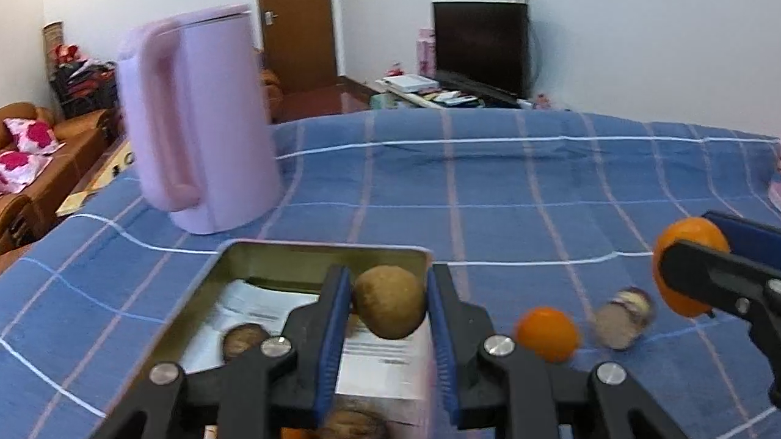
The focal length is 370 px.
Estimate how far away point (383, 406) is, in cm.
17.8
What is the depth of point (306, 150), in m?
0.448
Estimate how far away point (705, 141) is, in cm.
36.9
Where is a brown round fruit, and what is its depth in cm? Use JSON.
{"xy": [389, 297], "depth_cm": 11.3}
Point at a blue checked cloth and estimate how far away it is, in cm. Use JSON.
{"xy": [552, 208], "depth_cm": 34.9}
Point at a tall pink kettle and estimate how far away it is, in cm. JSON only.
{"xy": [196, 118], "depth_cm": 29.8}
